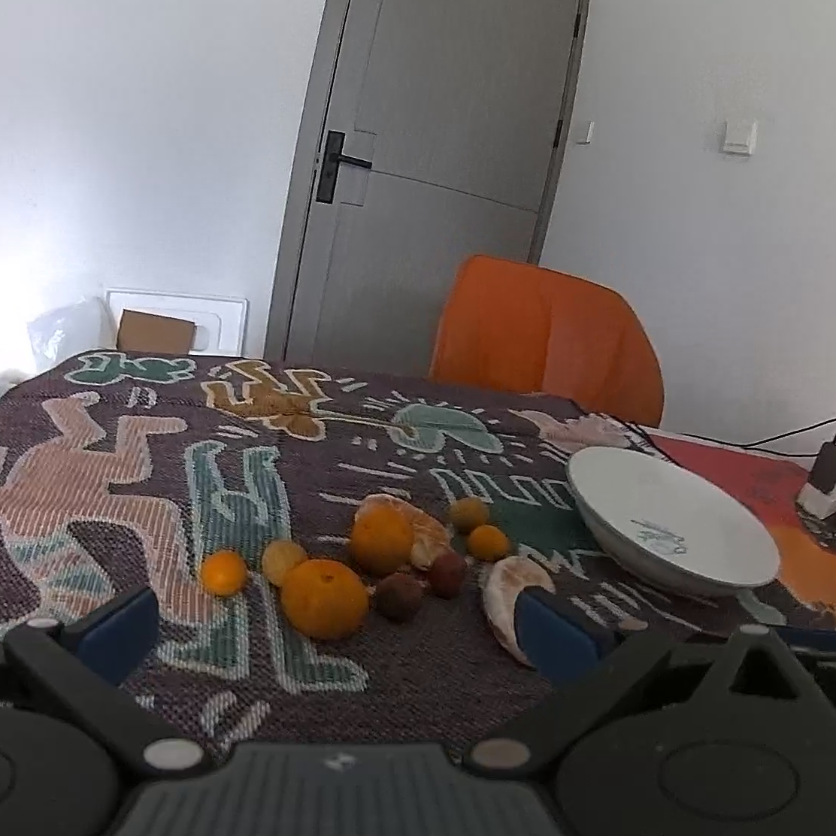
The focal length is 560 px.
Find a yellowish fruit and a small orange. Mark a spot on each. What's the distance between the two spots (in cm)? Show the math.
Yellowish fruit: at (284, 554), depth: about 29.4 cm
Small orange: at (225, 574), depth: about 28.1 cm
Gap in the image plane: about 3.1 cm
Depth gap = 29.4 - 28.1 = 1.3 cm
Straight-line distance = sqrt(gap in the image plane^2 + depth gap^2) = sqrt(3.1^2 + 1.3^2) = 3.4 cm
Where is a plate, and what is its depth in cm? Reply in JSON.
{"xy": [655, 517], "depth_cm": 44.3}
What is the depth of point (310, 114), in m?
1.50
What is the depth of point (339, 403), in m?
0.54
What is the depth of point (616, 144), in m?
1.35
